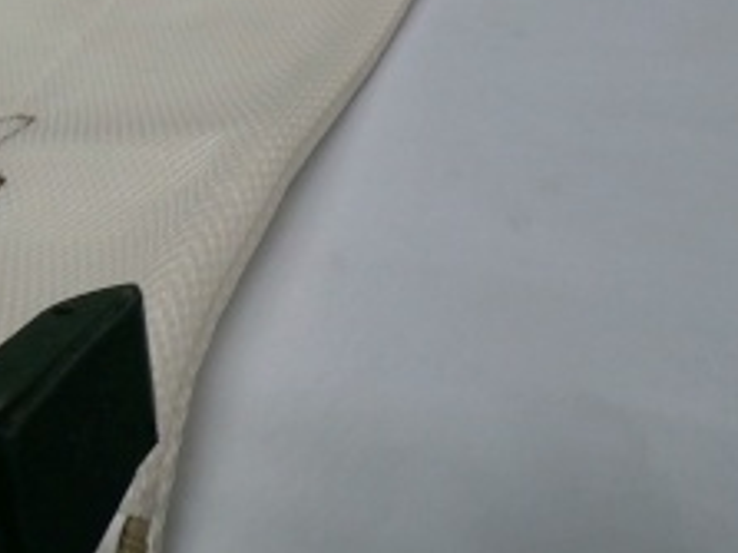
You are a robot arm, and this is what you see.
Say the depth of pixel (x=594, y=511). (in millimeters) About 159 mm.
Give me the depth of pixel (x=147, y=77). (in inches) About 11.8 in.
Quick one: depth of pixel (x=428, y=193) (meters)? About 0.237 m.
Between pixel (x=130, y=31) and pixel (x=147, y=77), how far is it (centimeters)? About 4.2 cm.
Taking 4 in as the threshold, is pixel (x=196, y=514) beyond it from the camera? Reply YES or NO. YES.
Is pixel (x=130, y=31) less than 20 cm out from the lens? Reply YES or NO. NO.
